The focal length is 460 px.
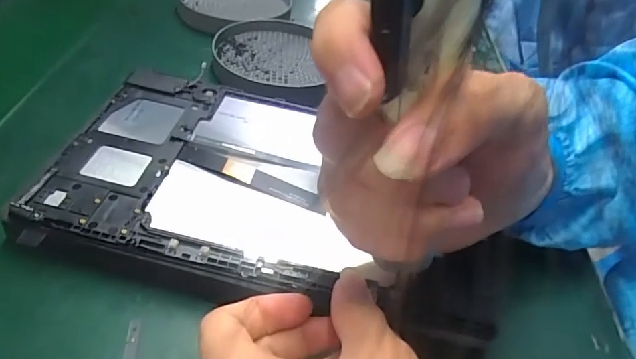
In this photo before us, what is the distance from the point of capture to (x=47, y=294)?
219 millimetres

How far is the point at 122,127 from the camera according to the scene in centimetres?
28.3

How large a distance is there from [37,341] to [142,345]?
46mm

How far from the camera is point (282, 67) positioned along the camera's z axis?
15.53 inches

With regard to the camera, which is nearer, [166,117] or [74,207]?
[74,207]

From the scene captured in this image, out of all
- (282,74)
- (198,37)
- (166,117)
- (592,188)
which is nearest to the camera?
(592,188)

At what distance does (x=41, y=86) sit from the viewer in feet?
1.105

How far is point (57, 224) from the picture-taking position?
0.727 feet

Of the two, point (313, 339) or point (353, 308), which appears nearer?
point (353, 308)

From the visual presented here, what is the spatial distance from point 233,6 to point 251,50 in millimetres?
94

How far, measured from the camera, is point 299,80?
0.384 m

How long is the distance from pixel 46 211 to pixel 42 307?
0.046 meters

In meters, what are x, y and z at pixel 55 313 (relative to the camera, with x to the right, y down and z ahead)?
(-0.125, 0.063, 0.213)

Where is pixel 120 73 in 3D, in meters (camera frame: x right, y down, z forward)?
(-0.156, -0.084, 0.360)

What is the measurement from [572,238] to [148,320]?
229mm

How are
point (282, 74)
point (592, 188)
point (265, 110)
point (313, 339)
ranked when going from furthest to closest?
1. point (282, 74)
2. point (265, 110)
3. point (592, 188)
4. point (313, 339)

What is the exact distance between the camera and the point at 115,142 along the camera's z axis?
272 mm

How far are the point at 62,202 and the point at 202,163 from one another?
7.8 centimetres

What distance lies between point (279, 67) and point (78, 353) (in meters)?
0.268

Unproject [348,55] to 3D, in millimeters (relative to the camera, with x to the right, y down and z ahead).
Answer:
(8, -35, 134)

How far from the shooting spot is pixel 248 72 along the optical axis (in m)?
0.385

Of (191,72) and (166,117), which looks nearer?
(166,117)

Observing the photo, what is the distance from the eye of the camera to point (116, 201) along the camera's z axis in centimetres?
23.9
